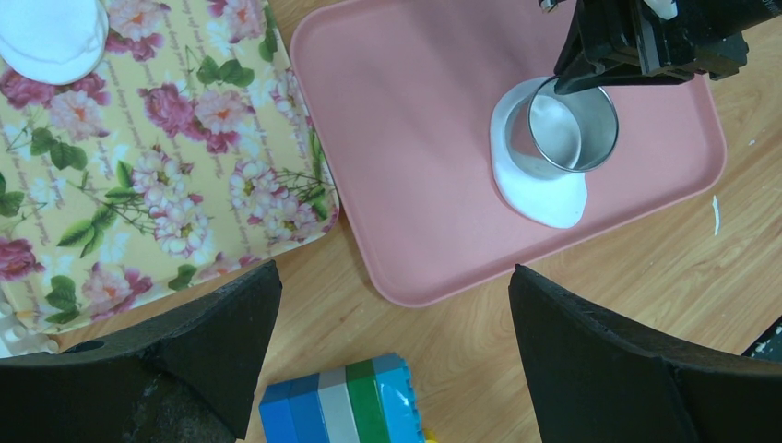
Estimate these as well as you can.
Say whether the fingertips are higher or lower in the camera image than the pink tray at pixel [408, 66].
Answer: In the camera image, the fingertips appear lower than the pink tray at pixel [408, 66].
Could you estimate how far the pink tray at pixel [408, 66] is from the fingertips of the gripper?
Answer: The fingertips are 7.8 inches from the pink tray at pixel [408, 66].
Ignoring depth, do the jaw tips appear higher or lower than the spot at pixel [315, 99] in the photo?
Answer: The jaw tips are lower in the photo.
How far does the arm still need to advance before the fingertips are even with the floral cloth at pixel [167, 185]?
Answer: The floral cloth at pixel [167, 185]: 4.3 inches.
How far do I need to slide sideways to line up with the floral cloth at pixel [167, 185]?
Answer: Just about 6.2 inches to the left.
